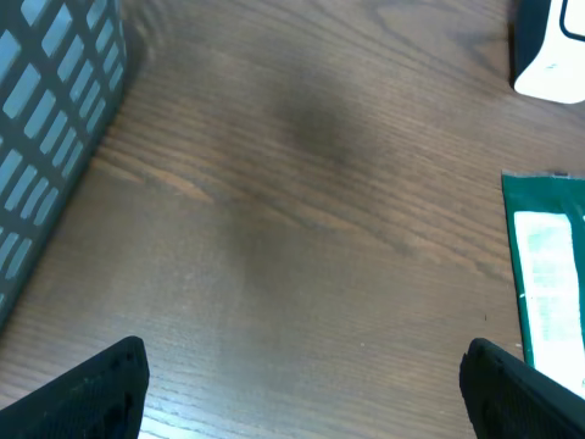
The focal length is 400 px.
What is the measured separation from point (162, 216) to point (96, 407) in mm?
259

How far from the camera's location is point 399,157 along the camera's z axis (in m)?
0.371

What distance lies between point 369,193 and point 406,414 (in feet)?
0.614

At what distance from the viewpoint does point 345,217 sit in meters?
0.349

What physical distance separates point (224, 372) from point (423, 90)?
32.0 cm

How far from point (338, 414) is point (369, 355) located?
5.2 centimetres

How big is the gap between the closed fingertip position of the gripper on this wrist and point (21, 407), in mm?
55

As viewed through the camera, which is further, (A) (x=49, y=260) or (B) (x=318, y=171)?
(B) (x=318, y=171)

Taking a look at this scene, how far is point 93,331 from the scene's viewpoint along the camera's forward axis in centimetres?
29.6

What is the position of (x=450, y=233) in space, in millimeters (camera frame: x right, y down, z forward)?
(146, 13, 361)

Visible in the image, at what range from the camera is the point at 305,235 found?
1.113 ft

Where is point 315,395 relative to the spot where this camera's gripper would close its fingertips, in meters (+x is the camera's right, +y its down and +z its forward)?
(0.016, 0.104, 0.214)

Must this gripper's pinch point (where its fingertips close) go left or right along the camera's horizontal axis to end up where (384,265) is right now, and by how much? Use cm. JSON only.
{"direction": "right", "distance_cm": 7.9}

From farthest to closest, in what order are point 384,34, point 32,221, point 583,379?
point 384,34 → point 583,379 → point 32,221

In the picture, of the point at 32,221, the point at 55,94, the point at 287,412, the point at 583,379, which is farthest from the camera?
the point at 583,379

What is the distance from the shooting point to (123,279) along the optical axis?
1.012 ft

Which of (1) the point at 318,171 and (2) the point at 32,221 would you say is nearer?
(2) the point at 32,221

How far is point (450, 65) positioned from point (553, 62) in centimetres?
9.4

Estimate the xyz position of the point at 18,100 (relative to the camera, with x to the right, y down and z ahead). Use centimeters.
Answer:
(-12.7, -5.5, 18.6)

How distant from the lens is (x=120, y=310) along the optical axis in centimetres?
30.3

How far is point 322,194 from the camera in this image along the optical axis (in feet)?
1.150

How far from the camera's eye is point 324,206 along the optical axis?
0.348 metres

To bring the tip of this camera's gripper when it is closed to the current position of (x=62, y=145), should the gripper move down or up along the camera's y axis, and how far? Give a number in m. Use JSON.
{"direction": "up", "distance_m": 0.080}

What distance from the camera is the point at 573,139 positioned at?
0.409m

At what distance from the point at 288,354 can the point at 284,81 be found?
244mm

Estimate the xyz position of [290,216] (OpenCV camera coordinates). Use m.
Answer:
(-0.001, -0.003, 0.341)
